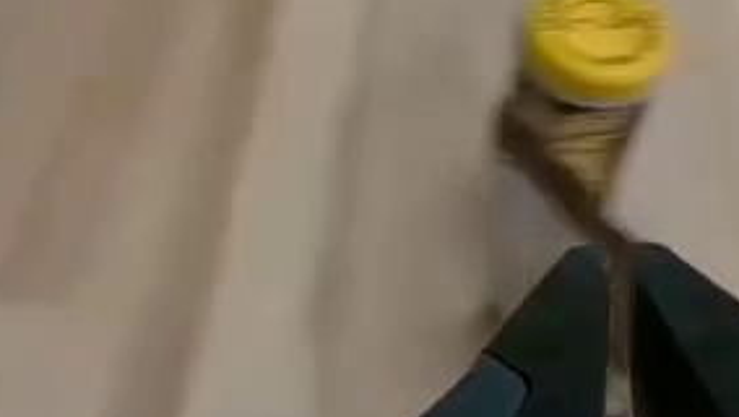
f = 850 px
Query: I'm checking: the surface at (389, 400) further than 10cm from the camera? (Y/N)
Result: Y
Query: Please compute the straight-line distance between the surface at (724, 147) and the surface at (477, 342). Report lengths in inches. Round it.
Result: Around 6in.
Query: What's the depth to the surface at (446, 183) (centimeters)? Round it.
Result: Depth: 36cm.
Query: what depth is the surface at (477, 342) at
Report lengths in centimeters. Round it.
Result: Depth: 32cm.
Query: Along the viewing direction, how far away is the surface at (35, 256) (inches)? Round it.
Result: The camera is 14in from the surface at (35, 256).
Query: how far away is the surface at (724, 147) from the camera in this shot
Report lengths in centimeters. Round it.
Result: The camera is 36cm from the surface at (724, 147).
